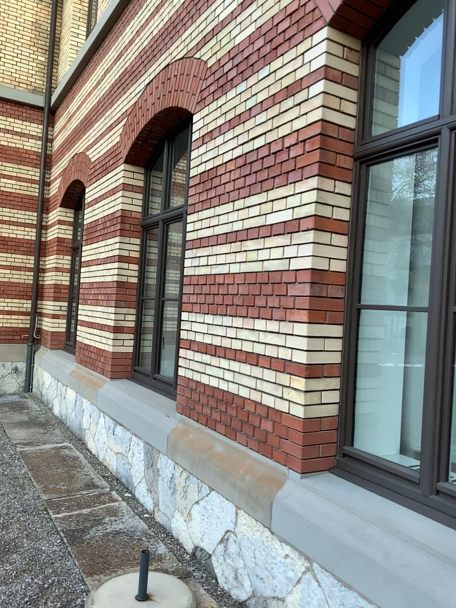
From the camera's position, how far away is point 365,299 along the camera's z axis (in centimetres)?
290

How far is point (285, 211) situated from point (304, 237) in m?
0.23

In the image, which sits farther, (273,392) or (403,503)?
(273,392)

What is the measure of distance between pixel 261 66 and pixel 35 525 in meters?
3.55

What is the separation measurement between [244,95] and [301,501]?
8.12 feet

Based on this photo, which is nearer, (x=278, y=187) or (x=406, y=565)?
(x=406, y=565)

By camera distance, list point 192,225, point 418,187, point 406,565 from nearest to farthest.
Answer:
point 406,565 < point 418,187 < point 192,225

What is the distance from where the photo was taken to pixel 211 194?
11.8ft

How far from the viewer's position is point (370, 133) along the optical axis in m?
2.88

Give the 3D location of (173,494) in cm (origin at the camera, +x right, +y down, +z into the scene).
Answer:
(-39, 144, 369)

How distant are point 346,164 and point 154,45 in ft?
10.1

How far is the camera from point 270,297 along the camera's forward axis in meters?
2.92

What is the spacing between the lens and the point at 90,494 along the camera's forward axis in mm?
4223

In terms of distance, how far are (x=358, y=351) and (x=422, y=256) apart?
0.75 meters

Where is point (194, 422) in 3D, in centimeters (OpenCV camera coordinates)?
(-24, 92, 369)

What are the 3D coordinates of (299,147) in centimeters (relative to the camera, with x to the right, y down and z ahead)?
(40, -83, 277)

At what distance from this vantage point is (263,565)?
263cm

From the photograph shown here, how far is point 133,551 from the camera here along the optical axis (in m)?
3.30

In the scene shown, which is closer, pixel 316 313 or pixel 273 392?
pixel 316 313

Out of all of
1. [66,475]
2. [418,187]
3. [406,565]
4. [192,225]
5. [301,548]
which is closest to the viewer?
[406,565]

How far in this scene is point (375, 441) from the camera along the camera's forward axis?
9.74 ft

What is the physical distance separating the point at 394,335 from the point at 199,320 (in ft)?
4.49

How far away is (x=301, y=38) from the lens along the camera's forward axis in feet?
9.26
